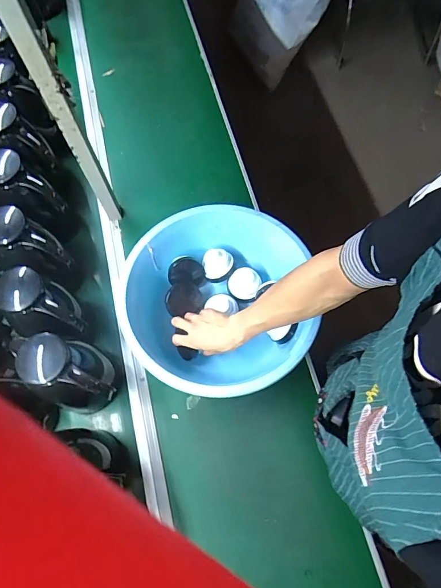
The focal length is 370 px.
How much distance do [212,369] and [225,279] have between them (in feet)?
0.634

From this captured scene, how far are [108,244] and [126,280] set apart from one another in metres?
0.206

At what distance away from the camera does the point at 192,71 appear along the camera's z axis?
1121 millimetres

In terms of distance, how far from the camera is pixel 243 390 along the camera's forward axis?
62.7 cm

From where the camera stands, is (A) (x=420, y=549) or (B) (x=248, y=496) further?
(B) (x=248, y=496)

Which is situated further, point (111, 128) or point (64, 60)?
point (64, 60)

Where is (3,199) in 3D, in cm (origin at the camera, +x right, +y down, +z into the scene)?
(-44.0, -19.1, 76.2)

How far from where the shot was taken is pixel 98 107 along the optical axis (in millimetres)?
1064

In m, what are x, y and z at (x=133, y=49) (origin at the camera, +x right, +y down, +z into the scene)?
(-0.274, -0.763, 1.188)

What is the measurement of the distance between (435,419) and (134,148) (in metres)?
1.019

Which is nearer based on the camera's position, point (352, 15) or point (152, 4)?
point (152, 4)

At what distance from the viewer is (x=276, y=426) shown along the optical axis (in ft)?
2.374

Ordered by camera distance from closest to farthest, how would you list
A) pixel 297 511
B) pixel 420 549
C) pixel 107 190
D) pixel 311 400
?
pixel 420 549 < pixel 297 511 < pixel 311 400 < pixel 107 190

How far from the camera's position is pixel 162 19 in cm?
117.0

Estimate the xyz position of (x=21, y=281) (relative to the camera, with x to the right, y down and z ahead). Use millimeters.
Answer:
(-337, -21, 634)

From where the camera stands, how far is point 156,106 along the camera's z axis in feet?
3.616

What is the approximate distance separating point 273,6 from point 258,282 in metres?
1.972

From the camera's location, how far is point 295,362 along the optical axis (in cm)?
63.7

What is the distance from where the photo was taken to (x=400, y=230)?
0.349 metres

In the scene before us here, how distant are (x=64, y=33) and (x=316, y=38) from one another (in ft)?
5.124

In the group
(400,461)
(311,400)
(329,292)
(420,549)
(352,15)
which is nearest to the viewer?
(420,549)

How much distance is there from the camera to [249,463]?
0.707 metres

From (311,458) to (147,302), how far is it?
17.21 inches
